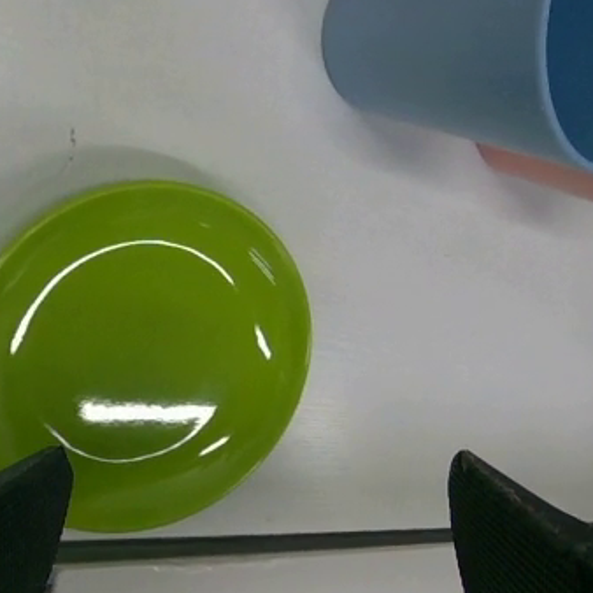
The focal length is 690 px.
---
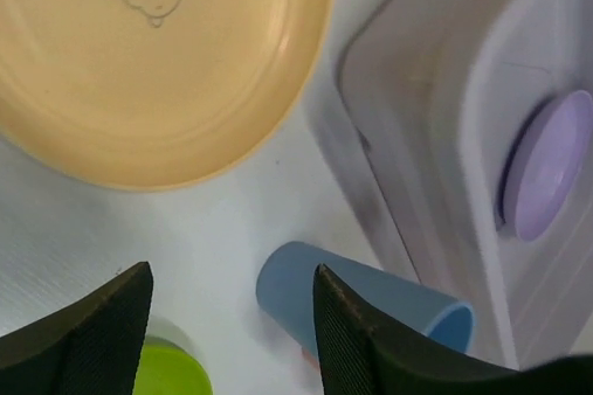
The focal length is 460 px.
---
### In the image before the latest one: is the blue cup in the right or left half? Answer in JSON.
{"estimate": "right"}

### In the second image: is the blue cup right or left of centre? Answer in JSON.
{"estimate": "right"}

